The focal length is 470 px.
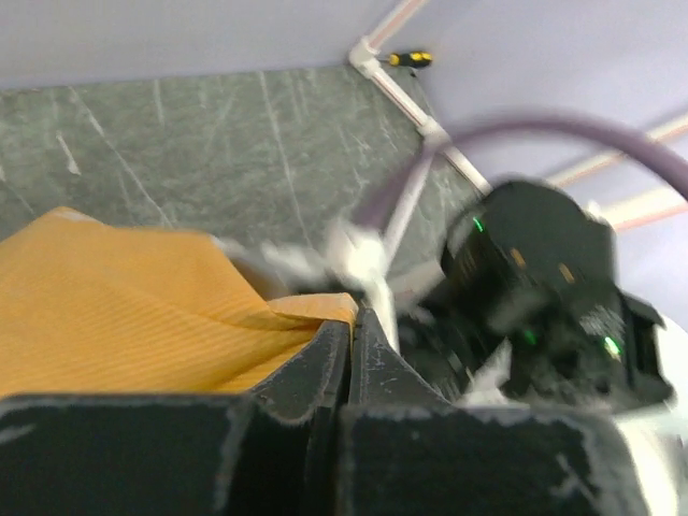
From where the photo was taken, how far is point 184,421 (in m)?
0.03

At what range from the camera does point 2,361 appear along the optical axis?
0.14 metres

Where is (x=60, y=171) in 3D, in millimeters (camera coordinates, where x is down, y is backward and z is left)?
(-84, -467, 273)

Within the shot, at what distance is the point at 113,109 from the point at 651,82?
28.31 inches

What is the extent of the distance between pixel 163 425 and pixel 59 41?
53.4 centimetres

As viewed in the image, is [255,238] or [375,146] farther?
[375,146]

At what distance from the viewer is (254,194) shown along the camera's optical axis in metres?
0.58

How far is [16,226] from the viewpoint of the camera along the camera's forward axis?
0.43 m

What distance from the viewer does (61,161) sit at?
47.0 cm

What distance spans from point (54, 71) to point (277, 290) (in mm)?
460

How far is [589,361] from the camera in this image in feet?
0.75

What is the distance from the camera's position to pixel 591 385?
0.23 meters

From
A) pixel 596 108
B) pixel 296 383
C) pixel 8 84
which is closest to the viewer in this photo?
pixel 296 383

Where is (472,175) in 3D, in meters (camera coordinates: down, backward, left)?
(-0.149, -0.830, -0.235)

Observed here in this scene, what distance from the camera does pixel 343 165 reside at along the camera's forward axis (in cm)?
68.3

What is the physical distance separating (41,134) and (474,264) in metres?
0.46

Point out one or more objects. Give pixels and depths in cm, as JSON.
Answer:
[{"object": "pillowcase", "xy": [84, 313], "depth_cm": 15.2}]

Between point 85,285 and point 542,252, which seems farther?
point 542,252
